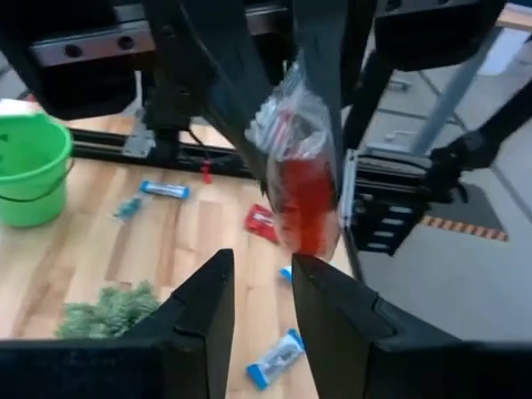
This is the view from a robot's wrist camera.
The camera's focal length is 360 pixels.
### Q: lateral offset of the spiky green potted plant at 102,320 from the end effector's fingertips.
Left: 143 mm.

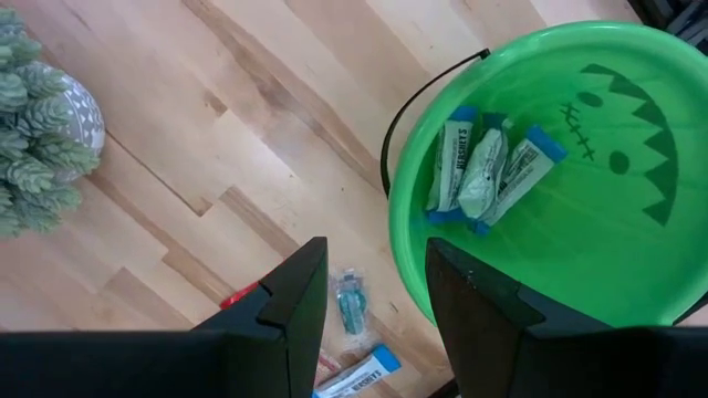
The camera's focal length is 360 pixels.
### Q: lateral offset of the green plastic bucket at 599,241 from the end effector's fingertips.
Right: 149 mm.

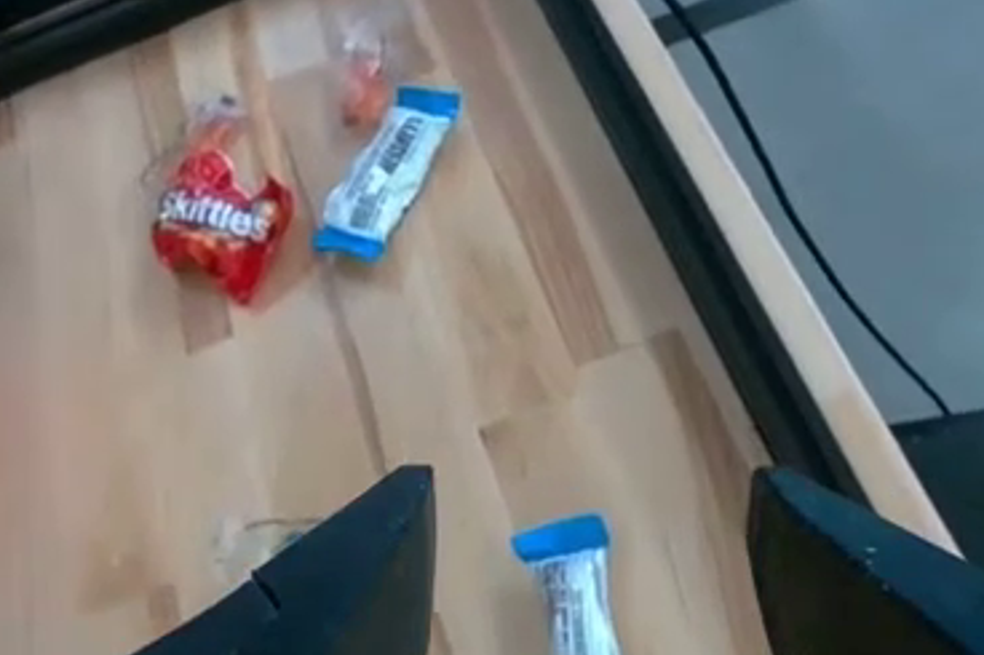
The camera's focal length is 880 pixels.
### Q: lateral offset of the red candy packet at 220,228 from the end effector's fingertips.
Left: 144 mm.

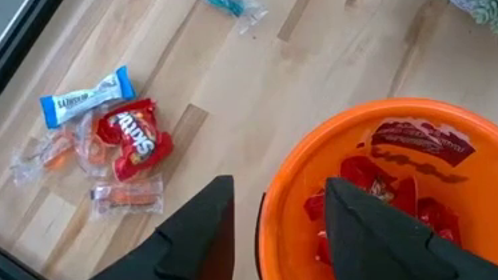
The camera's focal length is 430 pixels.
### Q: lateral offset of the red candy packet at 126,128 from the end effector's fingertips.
Left: 113 mm.

